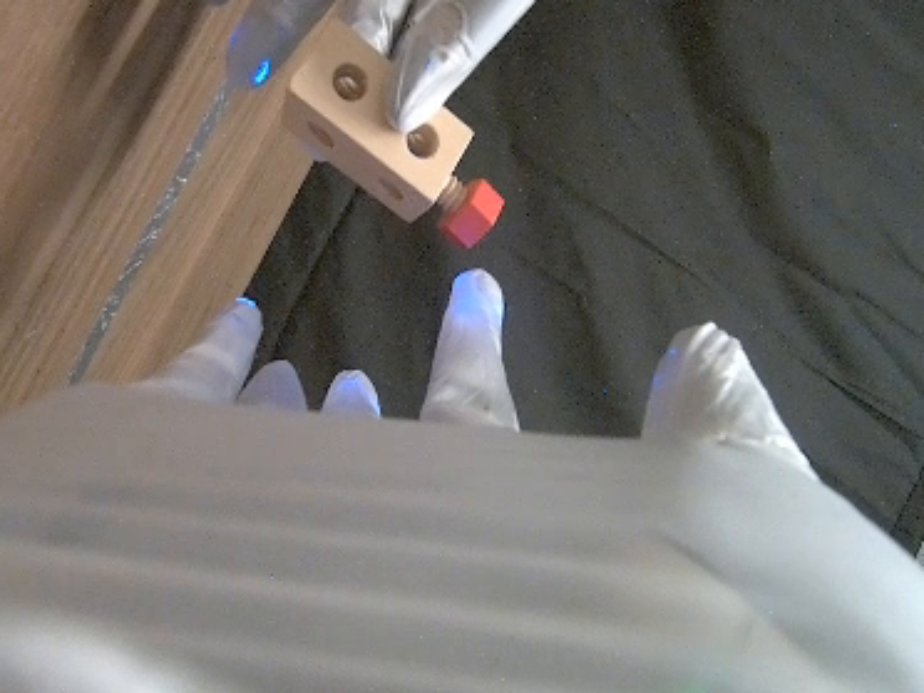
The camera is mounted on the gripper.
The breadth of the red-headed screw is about 2 centimeters.
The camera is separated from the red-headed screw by 19 centimeters.
